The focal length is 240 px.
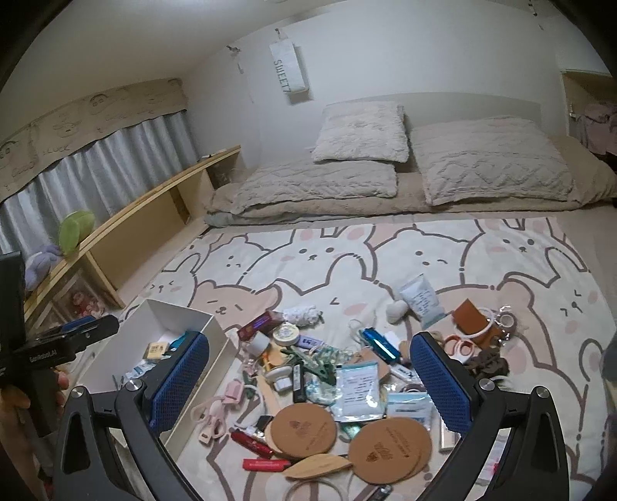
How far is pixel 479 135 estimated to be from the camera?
2.113 ft

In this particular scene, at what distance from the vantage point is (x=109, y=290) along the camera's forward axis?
598 millimetres

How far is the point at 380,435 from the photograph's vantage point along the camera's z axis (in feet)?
0.828

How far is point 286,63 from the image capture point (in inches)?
31.60

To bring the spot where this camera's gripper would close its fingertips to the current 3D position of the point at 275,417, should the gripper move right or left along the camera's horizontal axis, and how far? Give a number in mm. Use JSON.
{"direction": "left", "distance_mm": 55}

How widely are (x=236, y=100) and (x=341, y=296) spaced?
124.7 cm

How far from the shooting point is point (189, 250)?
92.0cm

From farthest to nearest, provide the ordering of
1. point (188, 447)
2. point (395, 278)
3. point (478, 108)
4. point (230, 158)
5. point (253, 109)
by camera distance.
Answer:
1. point (230, 158)
2. point (253, 109)
3. point (478, 108)
4. point (395, 278)
5. point (188, 447)

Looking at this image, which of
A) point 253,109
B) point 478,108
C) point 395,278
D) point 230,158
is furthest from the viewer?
point 230,158

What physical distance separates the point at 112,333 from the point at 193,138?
1565 millimetres

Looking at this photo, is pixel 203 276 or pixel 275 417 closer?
pixel 275 417

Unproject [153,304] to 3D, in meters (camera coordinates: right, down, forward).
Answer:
(-0.401, 0.099, 0.508)

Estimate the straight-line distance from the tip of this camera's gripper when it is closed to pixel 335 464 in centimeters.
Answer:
24.5

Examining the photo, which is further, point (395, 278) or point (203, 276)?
point (203, 276)

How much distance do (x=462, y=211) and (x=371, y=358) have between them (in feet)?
2.045

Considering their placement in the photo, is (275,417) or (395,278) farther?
(395,278)

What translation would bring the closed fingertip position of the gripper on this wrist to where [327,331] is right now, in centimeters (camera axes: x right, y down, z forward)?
(3.2, 9.5, 33.4)

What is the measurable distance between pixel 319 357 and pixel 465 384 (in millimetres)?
359

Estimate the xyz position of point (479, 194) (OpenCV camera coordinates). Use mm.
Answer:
(564, -241, 628)

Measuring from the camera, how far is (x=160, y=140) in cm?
102.5

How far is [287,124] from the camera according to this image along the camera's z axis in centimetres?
110.7

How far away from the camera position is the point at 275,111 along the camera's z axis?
1072 millimetres

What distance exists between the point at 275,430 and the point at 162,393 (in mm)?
299

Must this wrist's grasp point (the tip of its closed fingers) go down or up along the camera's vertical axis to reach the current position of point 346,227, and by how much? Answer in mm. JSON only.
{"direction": "up", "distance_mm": 160}

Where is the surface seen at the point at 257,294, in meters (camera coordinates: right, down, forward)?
(-0.145, 0.077, 0.632)

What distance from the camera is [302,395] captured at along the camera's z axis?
1.141 feet

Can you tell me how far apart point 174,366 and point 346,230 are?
71.6 centimetres
